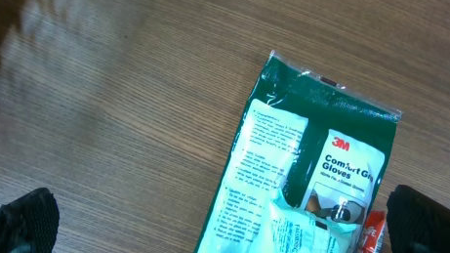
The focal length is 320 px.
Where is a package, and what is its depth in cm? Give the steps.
Position in the image: (312, 146)
Endpoints: (229, 158), (369, 208)
Apparent span = √((369 − 229)² + (208 − 158)²) = 149 px
Actual span ≈ 12.7 cm
Distance from the camera = focal length × actual span / apparent span = 320 × 12.7 / 149 = 27.3 cm
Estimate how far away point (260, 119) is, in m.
0.27
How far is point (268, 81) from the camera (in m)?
0.28
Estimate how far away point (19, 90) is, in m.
0.27
